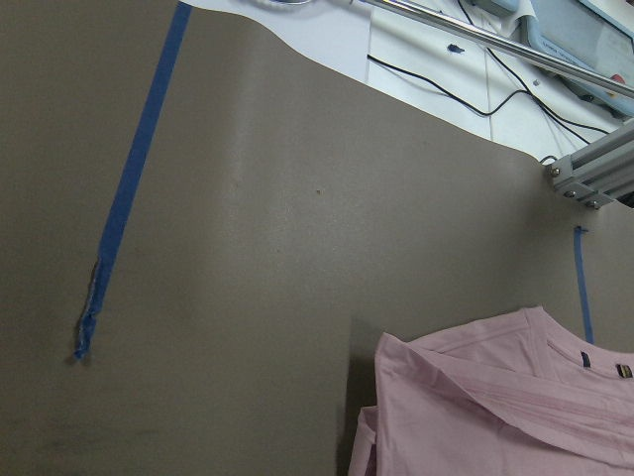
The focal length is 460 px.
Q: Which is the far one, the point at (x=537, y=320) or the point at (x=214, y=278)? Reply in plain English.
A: In terms of distance to the camera, between the point at (x=537, y=320) and the point at (x=214, y=278) the larger belongs to the point at (x=537, y=320).
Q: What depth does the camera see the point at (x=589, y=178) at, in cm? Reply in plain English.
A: From the viewpoint of this photo, the point at (x=589, y=178) is 42.9 cm away.
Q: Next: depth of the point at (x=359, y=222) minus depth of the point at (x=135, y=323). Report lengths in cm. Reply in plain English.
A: The depth of the point at (x=359, y=222) exceeds that of the point at (x=135, y=323) by 9.1 cm.
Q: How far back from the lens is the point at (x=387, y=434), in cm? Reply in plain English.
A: The distance between the lens and the point at (x=387, y=434) is 28.6 cm.
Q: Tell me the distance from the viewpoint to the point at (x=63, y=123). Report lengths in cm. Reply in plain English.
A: Along the camera's viewing axis, the point at (x=63, y=123) is 26.3 cm out.
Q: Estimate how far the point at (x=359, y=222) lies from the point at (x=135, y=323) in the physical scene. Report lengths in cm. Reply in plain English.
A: The point at (x=135, y=323) and the point at (x=359, y=222) are 16.6 cm apart.
